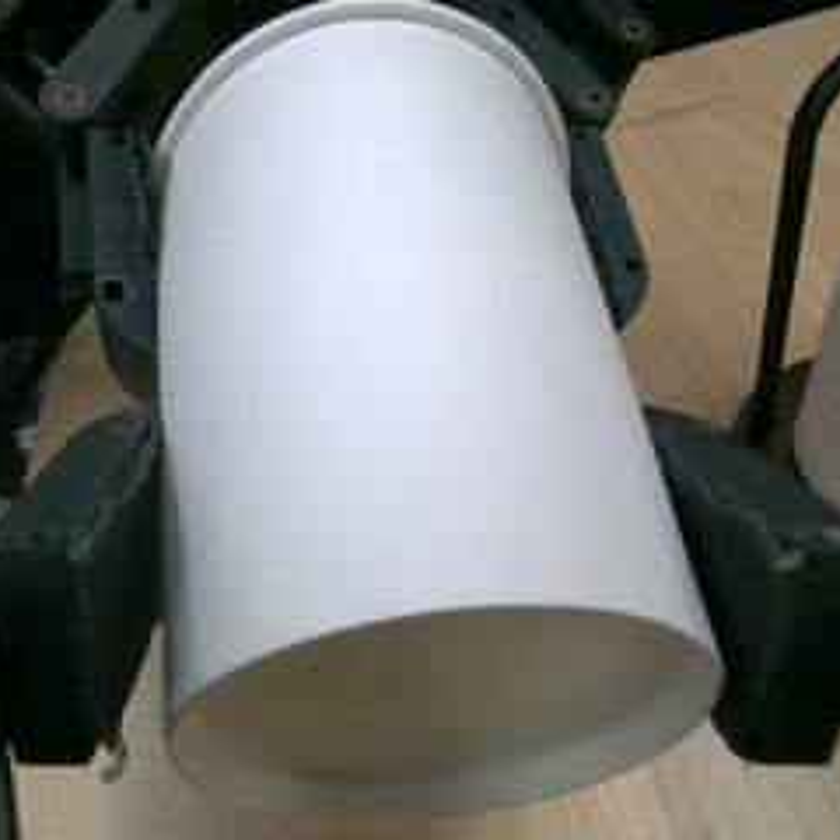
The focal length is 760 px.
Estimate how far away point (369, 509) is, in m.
0.063
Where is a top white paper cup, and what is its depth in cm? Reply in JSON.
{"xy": [442, 656], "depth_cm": 6.5}
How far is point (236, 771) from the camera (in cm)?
7.9
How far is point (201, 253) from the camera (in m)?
0.087
